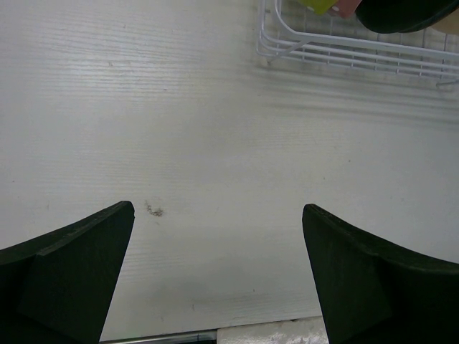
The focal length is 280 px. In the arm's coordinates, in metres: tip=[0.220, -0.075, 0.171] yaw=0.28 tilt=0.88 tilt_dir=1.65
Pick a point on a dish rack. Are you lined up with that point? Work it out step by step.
Dish rack: pixel (294, 34)
Where the gripper would land if lowered straight down: (188, 188)
Offset right in the image ≈ 0.064 m
Offset up in the image ≈ 0.119 m
Image right, in the arm's axes = (cos(yaw), sin(yaw)) = (cos(0.28), sin(0.28)) = (0.961, 0.276)
Image up, in the arm's axes = (-sin(yaw), cos(yaw)) = (-0.276, 0.961)
Move = offset right * image right + offset up * image up = 0.064 * (0.961, 0.276) + 0.119 * (-0.276, 0.961) = (0.029, 0.132) m
Goal = tip + move = (0.220, -0.075) + (0.029, 0.132) = (0.249, 0.057) m
Length of the move = sqrt(0.029^2 + 0.132^2) = 0.135 m
Lined up (within 0.02 m)? 0.135 >= 0.02, so no
